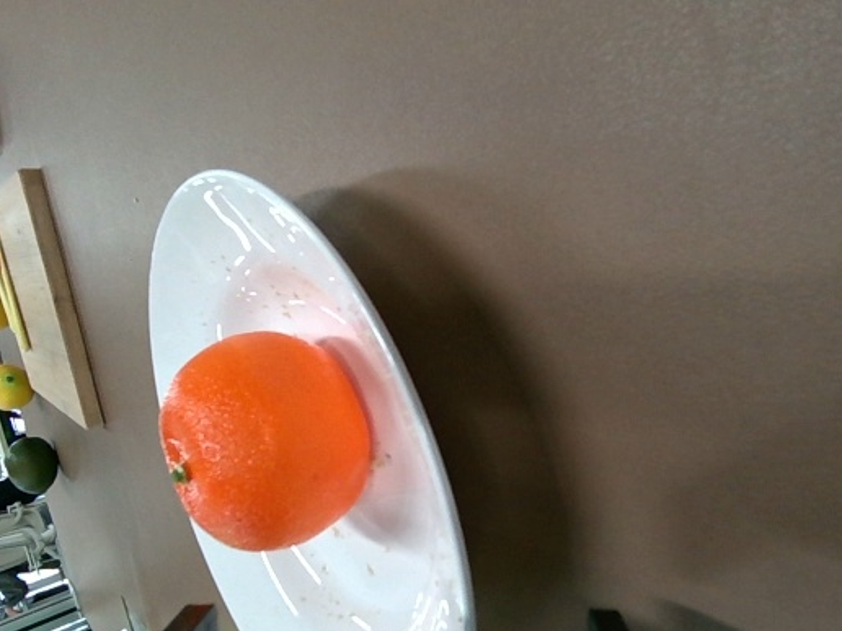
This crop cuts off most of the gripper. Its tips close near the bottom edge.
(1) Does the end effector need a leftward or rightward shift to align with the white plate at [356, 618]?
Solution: left
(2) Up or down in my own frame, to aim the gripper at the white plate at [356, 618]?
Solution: down
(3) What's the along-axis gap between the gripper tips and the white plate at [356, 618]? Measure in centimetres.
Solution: 8.7 cm
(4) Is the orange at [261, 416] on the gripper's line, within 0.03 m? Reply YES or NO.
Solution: NO
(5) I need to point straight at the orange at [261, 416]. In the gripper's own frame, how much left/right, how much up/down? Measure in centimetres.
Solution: 4.4 cm left, 5.0 cm up
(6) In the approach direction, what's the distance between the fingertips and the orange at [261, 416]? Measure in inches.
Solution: 1.1 in
